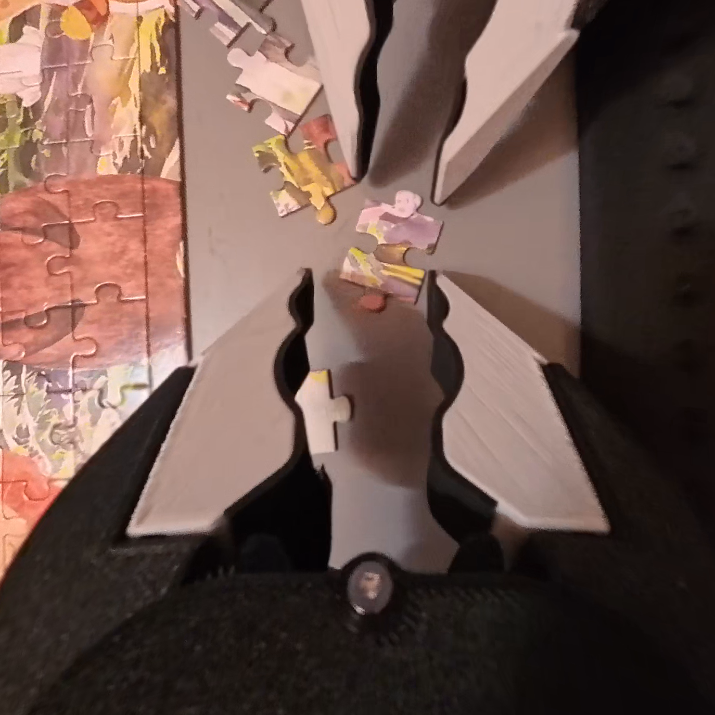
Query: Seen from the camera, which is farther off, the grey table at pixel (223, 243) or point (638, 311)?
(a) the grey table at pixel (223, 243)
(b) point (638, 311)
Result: (a) the grey table at pixel (223, 243)
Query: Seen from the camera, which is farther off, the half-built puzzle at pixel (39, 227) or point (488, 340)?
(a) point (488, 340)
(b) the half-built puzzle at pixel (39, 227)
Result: (b) the half-built puzzle at pixel (39, 227)
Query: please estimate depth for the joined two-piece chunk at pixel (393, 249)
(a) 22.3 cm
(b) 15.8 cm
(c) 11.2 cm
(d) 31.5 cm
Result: (b) 15.8 cm
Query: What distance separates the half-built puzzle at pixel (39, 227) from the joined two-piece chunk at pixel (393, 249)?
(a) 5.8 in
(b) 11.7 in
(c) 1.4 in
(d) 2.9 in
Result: (a) 5.8 in
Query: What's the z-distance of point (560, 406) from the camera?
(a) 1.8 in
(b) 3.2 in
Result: (b) 3.2 in
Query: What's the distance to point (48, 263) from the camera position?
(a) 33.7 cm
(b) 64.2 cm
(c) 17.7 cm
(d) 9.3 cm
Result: (c) 17.7 cm
